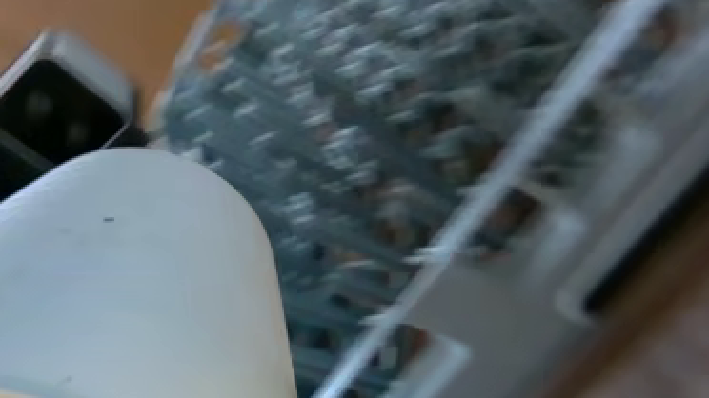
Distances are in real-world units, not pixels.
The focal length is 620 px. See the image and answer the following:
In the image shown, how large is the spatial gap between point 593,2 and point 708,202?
134mm

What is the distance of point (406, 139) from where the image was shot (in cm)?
43.0

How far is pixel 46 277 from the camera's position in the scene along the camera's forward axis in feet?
0.245

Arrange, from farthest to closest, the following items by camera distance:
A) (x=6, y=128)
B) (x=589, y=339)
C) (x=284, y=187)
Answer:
(x=284, y=187), (x=589, y=339), (x=6, y=128)

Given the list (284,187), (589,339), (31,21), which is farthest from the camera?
(31,21)

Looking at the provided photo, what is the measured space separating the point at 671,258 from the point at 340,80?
1.059ft

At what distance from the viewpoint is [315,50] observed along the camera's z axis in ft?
1.888

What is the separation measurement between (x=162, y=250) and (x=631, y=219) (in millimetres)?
218

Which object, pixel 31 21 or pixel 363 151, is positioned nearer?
pixel 363 151

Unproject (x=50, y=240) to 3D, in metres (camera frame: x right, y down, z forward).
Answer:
(-0.044, 0.006, 0.085)

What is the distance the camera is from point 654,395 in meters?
0.257

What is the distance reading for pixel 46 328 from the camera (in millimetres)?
65

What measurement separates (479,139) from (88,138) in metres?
0.229

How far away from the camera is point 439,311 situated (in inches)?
9.90

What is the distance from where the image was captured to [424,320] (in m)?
0.251

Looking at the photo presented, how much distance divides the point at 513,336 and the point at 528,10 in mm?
206

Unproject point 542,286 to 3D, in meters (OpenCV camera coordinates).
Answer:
(0.077, 0.037, 0.264)

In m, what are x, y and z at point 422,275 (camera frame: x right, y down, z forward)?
(0.026, 0.030, 0.243)

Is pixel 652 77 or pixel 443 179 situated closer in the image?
pixel 652 77

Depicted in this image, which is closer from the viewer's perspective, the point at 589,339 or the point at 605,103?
the point at 605,103

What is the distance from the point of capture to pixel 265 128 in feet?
1.897

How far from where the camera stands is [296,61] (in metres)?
0.589

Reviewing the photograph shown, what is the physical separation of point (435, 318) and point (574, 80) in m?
0.104
